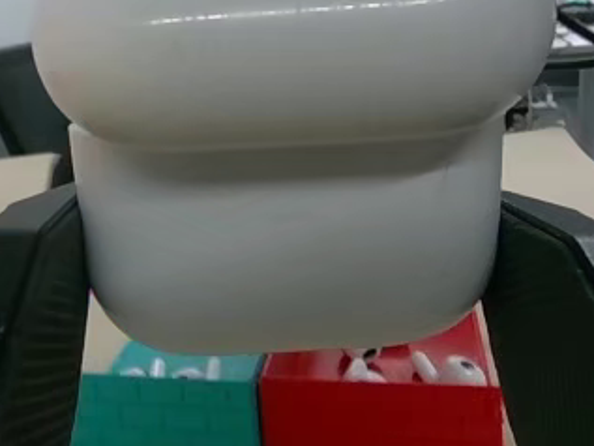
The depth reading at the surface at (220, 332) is 0.090 m.
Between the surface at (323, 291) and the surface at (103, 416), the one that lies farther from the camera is the surface at (103, 416).
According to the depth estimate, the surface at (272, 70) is 0.074 m from the camera.
